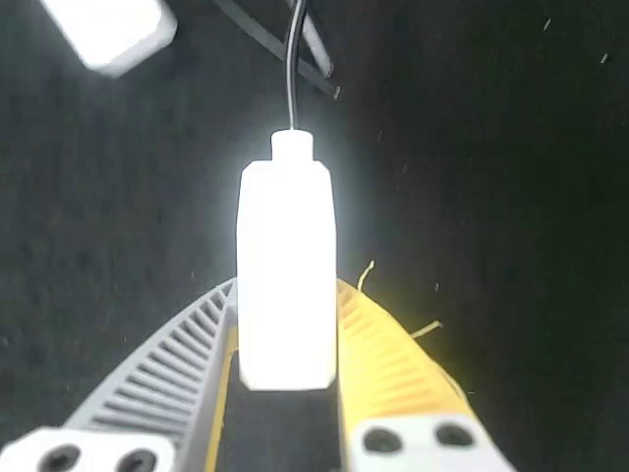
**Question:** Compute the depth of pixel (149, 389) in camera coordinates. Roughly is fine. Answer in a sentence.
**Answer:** From where the picture was taken, pixel (149, 389) is about 9 cm away.

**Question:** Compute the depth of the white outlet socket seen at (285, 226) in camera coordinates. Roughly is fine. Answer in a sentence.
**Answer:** From where the picture was taken, the white outlet socket seen at (285, 226) is about 11 cm away.

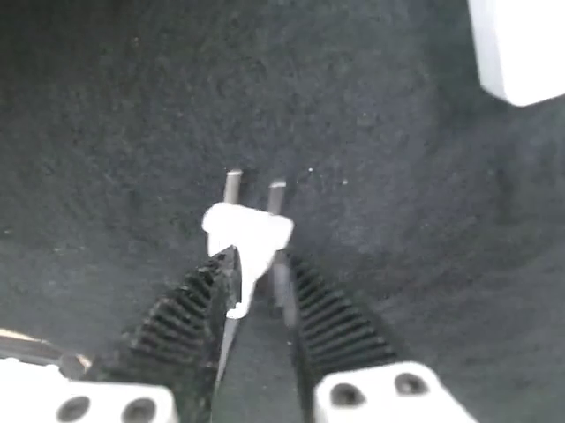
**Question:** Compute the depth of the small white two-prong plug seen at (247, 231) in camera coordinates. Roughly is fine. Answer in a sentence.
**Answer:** From where the picture was taken, the small white two-prong plug seen at (247, 231) is about 12 cm away.

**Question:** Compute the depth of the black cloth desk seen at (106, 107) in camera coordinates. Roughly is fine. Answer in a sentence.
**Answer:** From where the picture was taken, the black cloth desk seen at (106, 107) is about 11 cm away.

